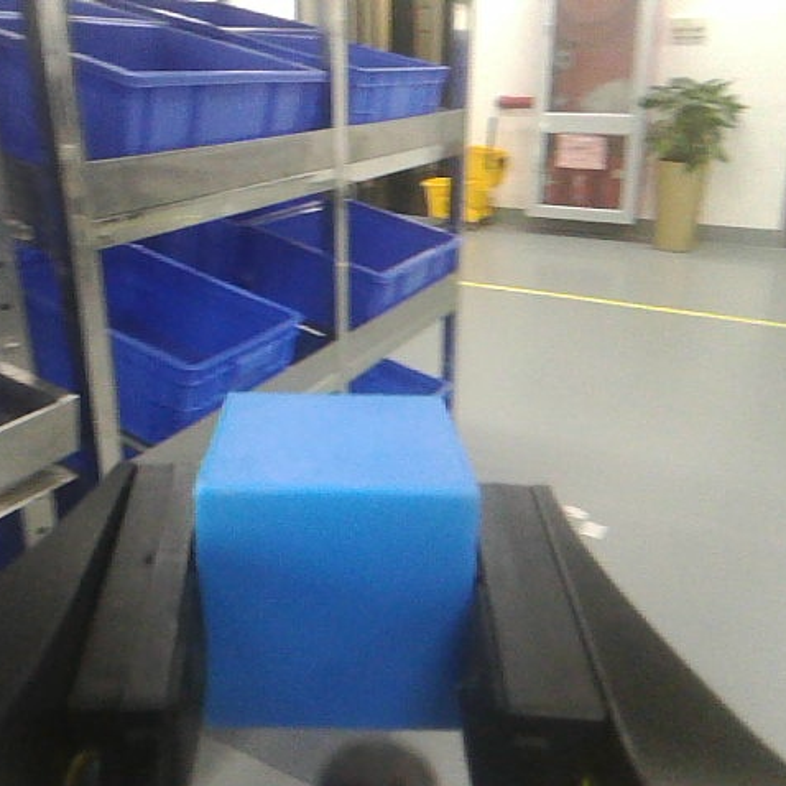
From where the picture was taken, the blue block at column 334, row 561 is about 96 mm away.
From the image, the width of the blue block at column 334, row 561 is estimated at 33 mm.
